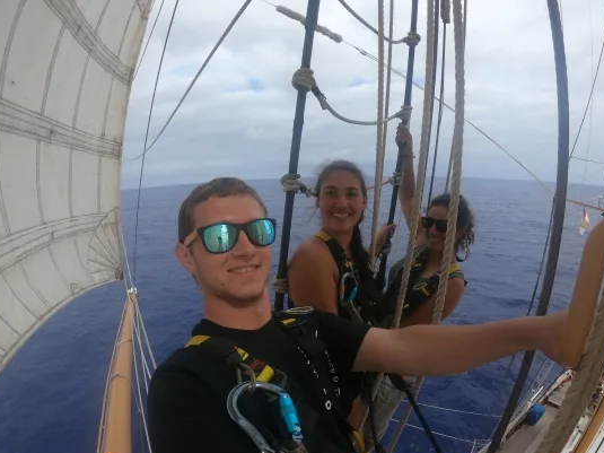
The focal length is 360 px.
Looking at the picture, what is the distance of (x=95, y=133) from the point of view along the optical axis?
4827 mm

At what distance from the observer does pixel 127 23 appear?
15.1 feet

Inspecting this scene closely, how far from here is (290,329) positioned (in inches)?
63.3

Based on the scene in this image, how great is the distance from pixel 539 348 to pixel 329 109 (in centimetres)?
210

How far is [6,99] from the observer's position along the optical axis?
250cm

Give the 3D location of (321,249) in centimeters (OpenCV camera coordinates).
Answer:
(13, 15, 240)

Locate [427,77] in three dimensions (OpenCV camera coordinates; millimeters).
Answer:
(669, -793, 1960)

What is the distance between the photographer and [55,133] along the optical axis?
11.8 feet

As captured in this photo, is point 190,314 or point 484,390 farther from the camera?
point 190,314

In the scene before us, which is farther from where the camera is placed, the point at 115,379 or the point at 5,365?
the point at 115,379

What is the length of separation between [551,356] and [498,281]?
1822cm

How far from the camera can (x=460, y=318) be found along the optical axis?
497 inches

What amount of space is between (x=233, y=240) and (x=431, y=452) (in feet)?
26.6

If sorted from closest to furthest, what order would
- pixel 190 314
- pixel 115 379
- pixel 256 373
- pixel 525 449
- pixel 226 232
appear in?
pixel 256 373, pixel 226 232, pixel 115 379, pixel 525 449, pixel 190 314

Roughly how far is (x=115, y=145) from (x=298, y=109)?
14.2ft

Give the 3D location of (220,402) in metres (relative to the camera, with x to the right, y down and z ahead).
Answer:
(-0.27, 0.59, 1.20)

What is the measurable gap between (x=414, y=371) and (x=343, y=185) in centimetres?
142

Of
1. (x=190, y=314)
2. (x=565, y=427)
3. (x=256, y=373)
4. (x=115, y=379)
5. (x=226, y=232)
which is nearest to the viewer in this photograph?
(x=565, y=427)

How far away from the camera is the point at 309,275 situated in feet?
7.51

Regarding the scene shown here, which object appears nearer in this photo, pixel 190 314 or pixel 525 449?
pixel 525 449

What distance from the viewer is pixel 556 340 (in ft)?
3.67

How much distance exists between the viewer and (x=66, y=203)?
403cm

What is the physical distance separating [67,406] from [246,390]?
8.91 m
